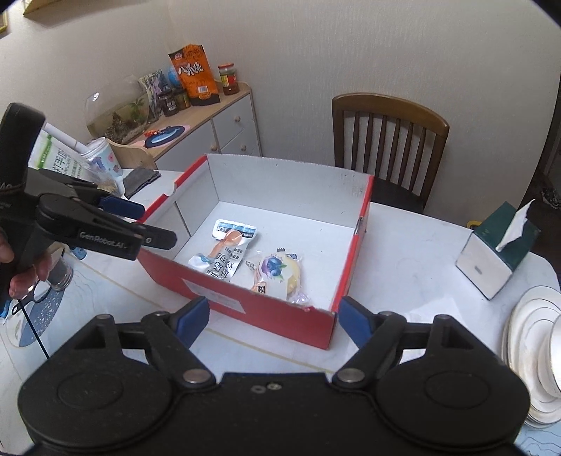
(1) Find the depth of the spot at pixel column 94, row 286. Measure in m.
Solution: 0.389 metres
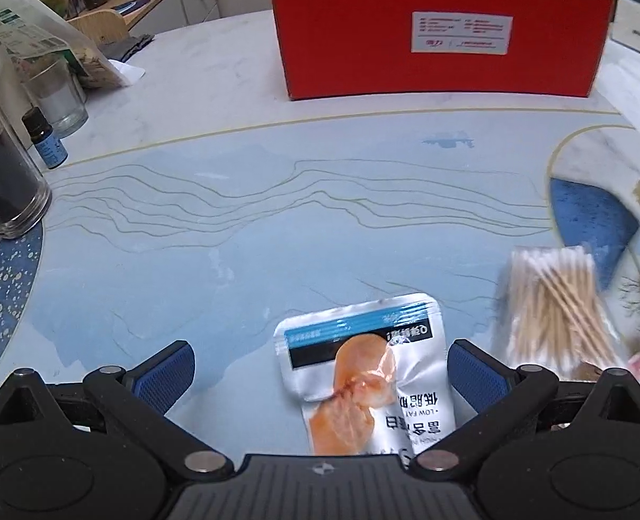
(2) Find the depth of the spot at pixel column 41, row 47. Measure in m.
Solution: 0.302 metres
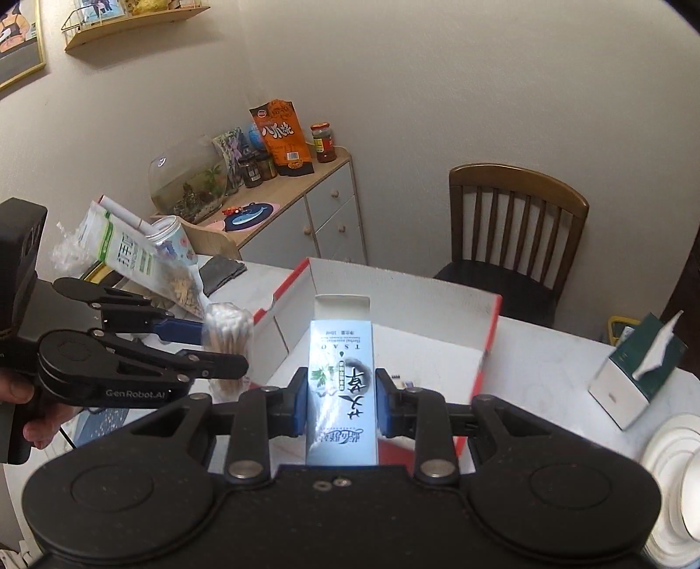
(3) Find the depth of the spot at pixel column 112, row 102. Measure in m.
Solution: 0.580 metres
